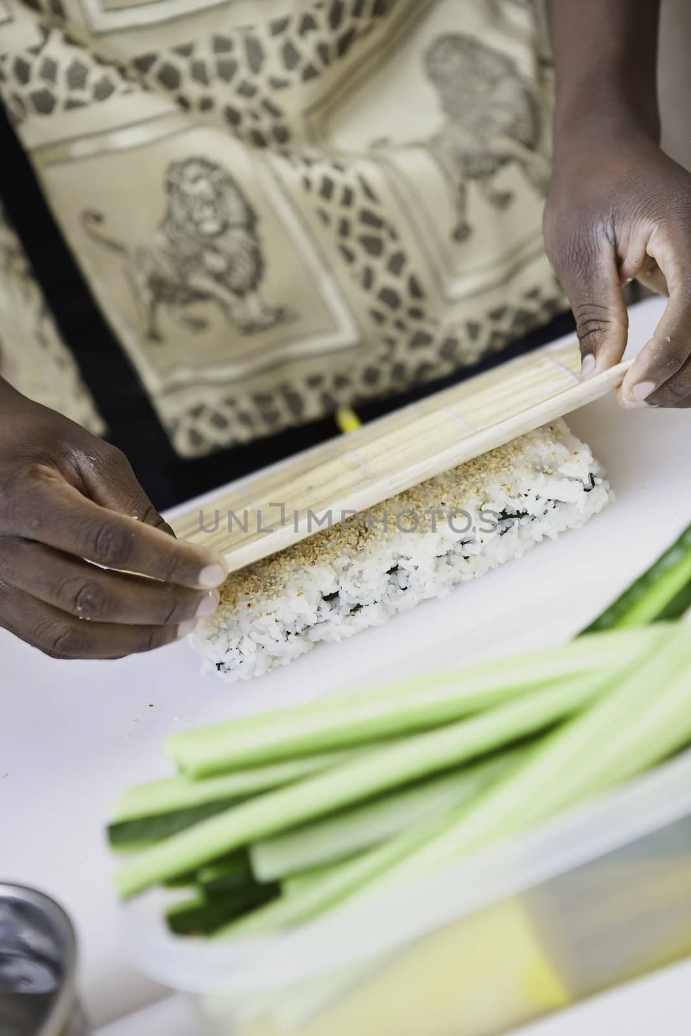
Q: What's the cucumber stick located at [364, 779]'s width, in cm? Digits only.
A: 1.2
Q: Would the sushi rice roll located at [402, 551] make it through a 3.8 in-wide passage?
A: Yes
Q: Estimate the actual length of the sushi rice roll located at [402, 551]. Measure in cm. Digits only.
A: 18.4
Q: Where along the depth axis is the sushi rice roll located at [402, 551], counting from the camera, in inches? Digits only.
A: 23.3
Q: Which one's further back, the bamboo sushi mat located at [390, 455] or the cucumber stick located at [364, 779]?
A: bamboo sushi mat
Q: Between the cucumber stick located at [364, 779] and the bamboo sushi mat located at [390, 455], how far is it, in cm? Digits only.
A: 22.8
